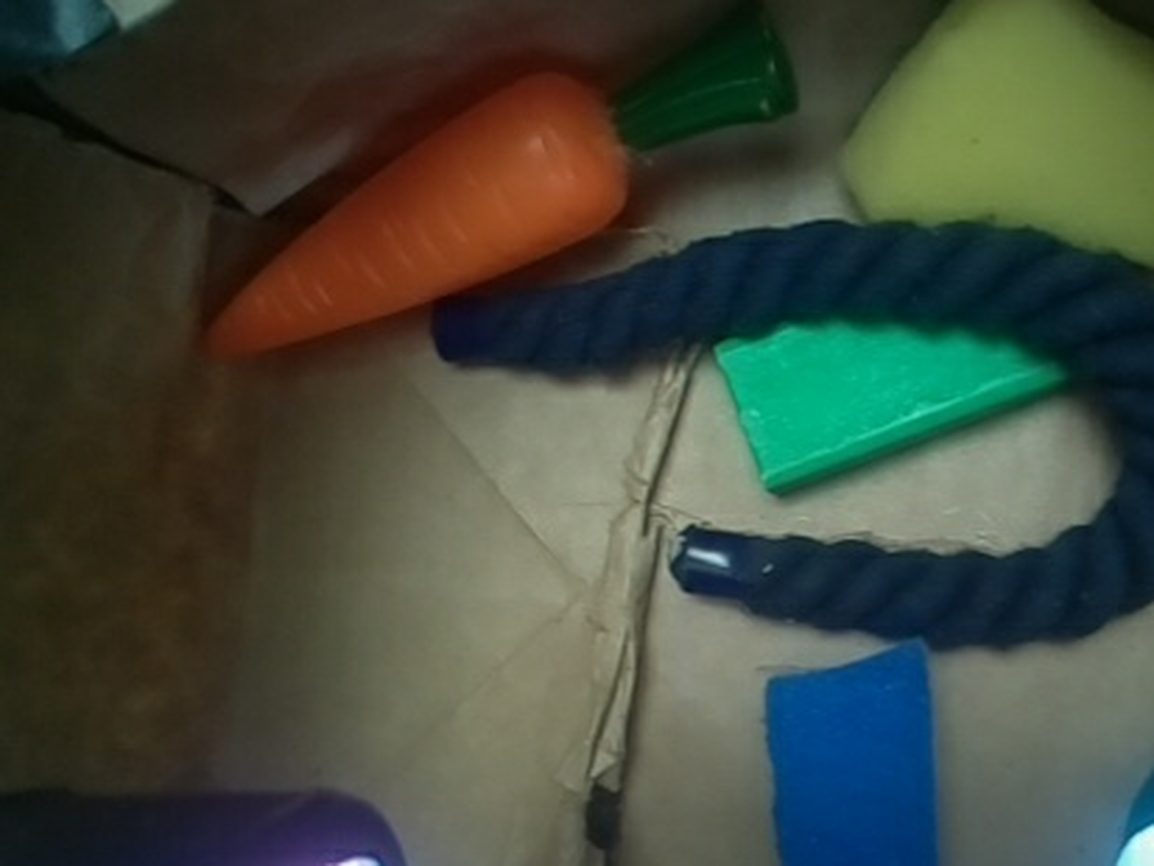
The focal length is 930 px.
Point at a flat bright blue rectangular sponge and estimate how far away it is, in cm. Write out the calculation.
Position in the image: (856, 856)
Edge pixels: (781, 861), (937, 850)
Apparent span = √((937 - 781)² + (861 - 850)²) = 156 px
Actual span ≈ 2.7 cm
Distance from the camera = focal length × actual span / apparent span = 930 × 2.7 / 156 = 16.1 cm
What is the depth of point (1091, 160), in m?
0.141
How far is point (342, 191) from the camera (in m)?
0.179
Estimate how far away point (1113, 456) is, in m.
0.169
